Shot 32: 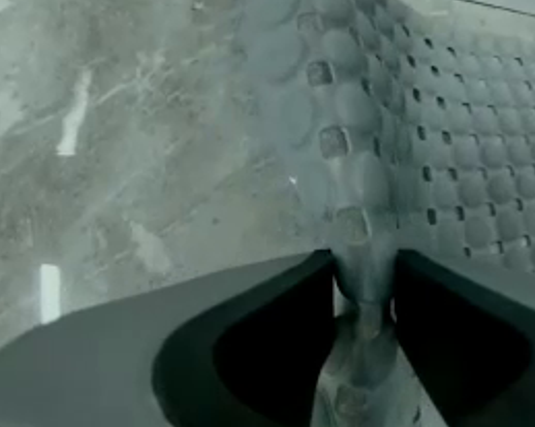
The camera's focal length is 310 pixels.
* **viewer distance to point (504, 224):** 16.2 centimeters.
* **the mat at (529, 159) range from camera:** 17.2 centimeters.
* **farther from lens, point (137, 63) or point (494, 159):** Point (137, 63).
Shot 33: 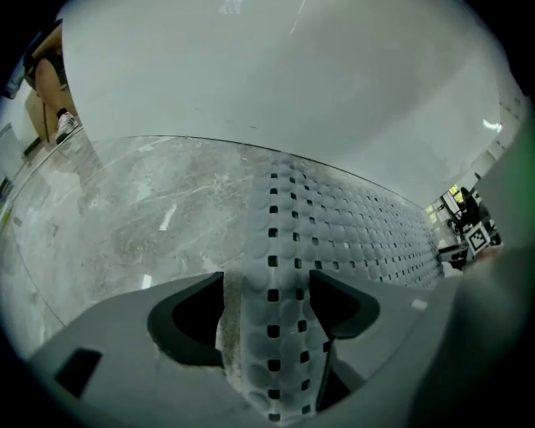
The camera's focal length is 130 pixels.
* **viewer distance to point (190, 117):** 17.2 centimeters.
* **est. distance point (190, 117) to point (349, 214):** 32.0 centimeters.
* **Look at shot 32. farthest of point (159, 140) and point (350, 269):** Point (159, 140).
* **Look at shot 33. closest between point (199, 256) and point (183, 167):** Point (199, 256).
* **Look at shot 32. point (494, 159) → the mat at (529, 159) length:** 3.7 centimeters.
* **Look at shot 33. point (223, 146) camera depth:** 20.6 centimeters.
